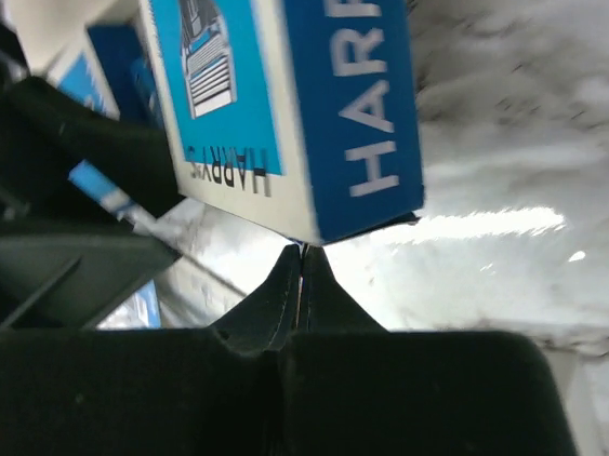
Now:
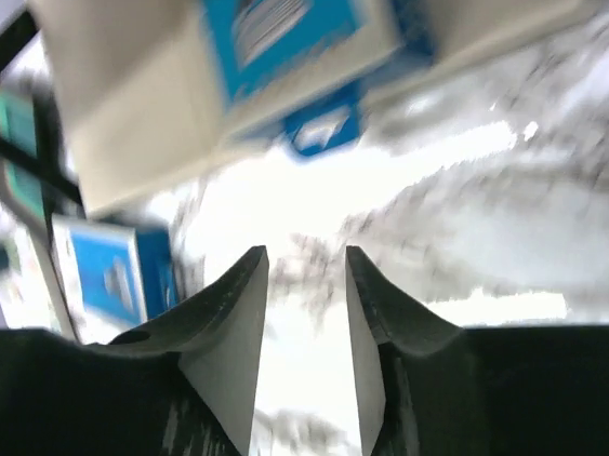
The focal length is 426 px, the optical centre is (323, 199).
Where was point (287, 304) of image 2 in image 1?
hidden
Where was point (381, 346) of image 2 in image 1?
on the gripper
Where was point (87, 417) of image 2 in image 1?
on the gripper
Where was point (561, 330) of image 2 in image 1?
on the gripper
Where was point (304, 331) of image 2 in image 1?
hidden
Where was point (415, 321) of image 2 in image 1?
on the gripper
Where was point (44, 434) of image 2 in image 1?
on the gripper
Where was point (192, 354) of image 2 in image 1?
on the gripper
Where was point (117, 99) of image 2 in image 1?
out of view
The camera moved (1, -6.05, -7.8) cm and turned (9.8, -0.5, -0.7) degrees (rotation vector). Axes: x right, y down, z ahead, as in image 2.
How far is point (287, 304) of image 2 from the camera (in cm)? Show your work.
In image 1: hidden, so can't triangulate
Depth by eye ≈ 31.6 cm
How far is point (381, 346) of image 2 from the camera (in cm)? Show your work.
In image 1: it moves with the camera, so can't triangulate
Depth by eye ≈ 7.3 cm
